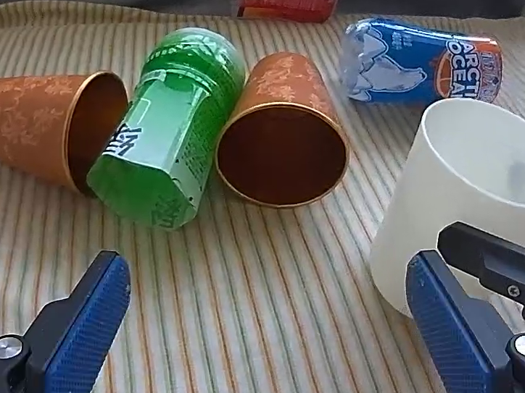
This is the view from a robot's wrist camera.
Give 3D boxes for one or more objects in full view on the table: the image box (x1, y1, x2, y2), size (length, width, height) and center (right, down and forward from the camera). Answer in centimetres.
1. green plastic bottle: [87, 28, 246, 229], [10.6, 5.9, 6.2], [-5.0, -3.8, 25.1] cm

